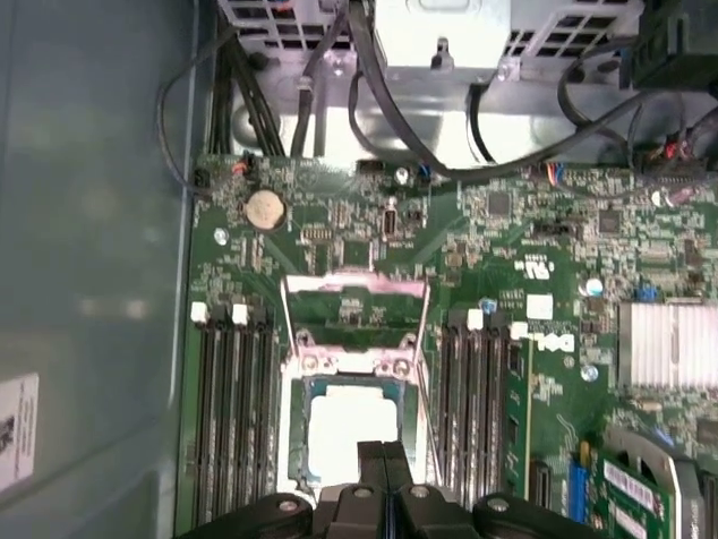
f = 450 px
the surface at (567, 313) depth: 23.3 cm
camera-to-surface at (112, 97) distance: 16.6 cm
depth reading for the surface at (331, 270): 23.4 cm
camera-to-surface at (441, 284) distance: 23.5 cm
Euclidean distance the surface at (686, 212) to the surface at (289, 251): 21.0 cm
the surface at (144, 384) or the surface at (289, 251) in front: The surface at (144, 384)
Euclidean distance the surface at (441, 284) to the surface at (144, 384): 15.0 cm
